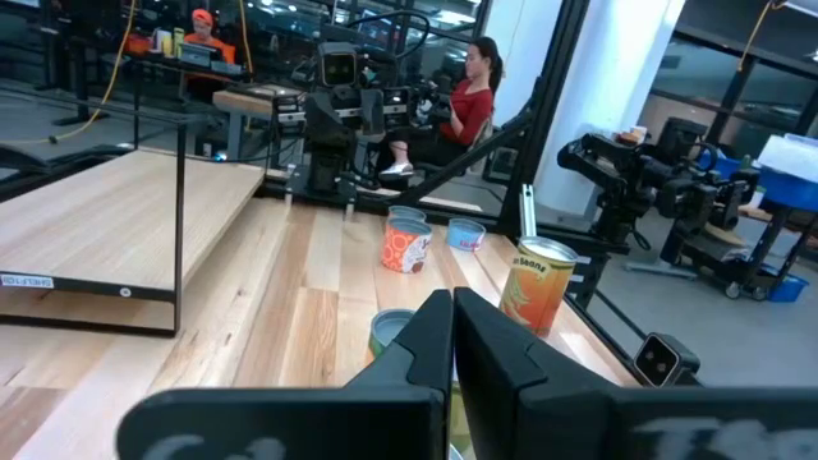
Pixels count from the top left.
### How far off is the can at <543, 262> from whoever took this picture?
Relative to the camera, the can at <543, 262> sits at a depth of 447 millimetres.

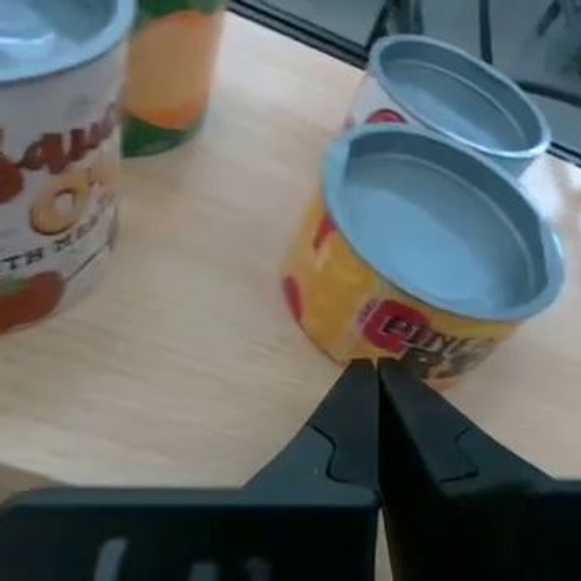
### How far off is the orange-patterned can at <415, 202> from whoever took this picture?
Relative to the camera, the orange-patterned can at <415, 202> sits at a depth of 139 millimetres.

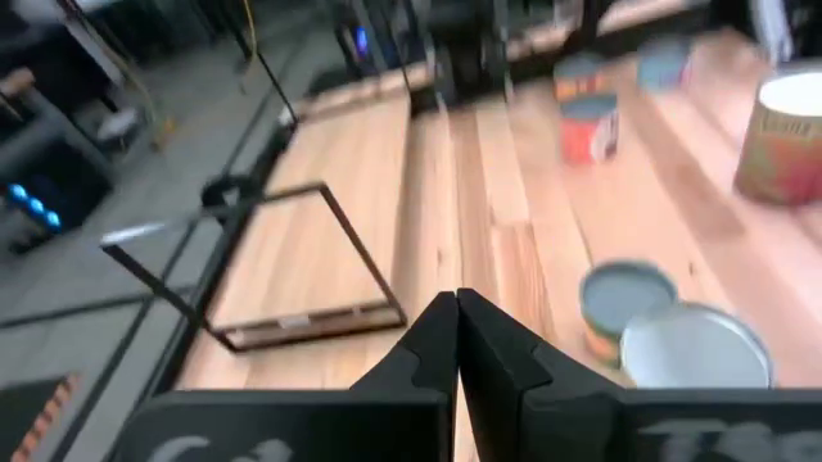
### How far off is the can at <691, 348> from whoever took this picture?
Relative to the camera, the can at <691, 348> sits at a depth of 223 millimetres.

